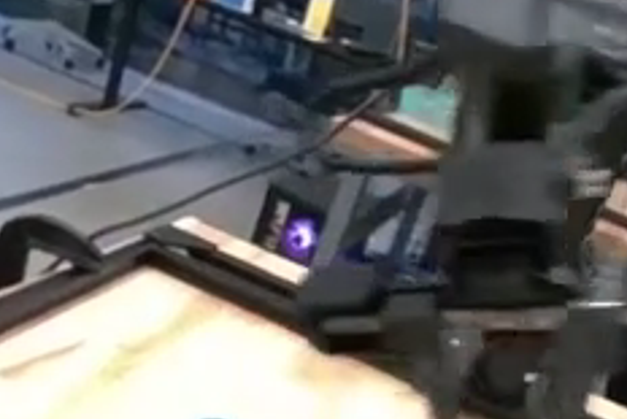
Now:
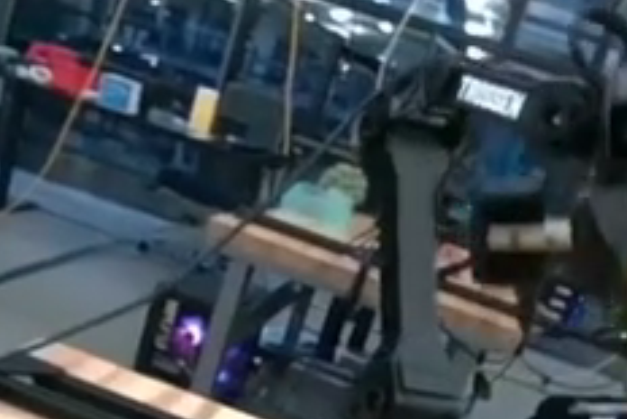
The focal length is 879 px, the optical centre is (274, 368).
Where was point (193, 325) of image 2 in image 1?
[303, 228]
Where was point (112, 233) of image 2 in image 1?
[219, 135]
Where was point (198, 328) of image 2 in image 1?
[308, 231]
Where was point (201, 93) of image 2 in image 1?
out of view
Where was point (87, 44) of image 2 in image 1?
out of view
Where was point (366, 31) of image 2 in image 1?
out of view
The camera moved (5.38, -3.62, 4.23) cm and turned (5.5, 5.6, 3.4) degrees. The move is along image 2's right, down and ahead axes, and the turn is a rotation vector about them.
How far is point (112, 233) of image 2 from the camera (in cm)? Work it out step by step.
In image 1: (219, 135)
Lens distortion: small
Corrected for the turn = (219, 135) rotated by (-5.5, -5.6, -3.4) degrees = (123, 227)
Parallax in x = 123 - 112 = 11 px
Pixels from centre = 123 - 274 = -151 px
Depth = (focal length * move right - pixels from centre * move ahead) / parallax = (879 * 5.38 - (-151) * 4.23) / 11 = (4729.02 - (-638.73)) / 11 = 5367.75 / 11 = 488.0 cm
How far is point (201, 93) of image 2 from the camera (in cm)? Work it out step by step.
In image 1: out of view, so can't triangulate
Depth by eye: about 405.5 cm
